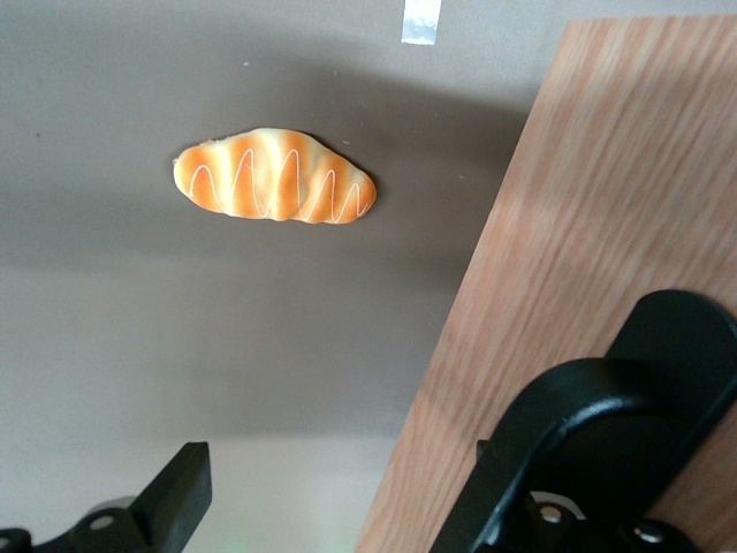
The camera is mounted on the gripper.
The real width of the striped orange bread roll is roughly 6 centimeters.
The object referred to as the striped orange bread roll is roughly 13 centimeters long.
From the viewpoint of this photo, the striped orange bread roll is 28 centimeters away.
